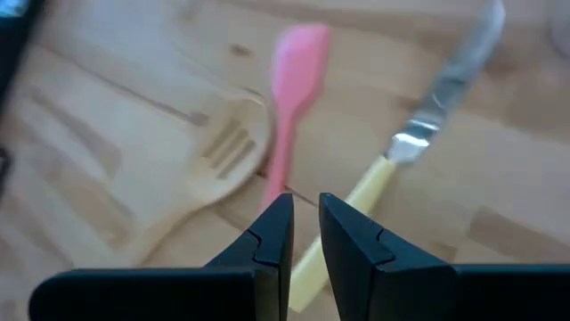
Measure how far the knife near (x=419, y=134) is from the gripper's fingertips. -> 3.9 in
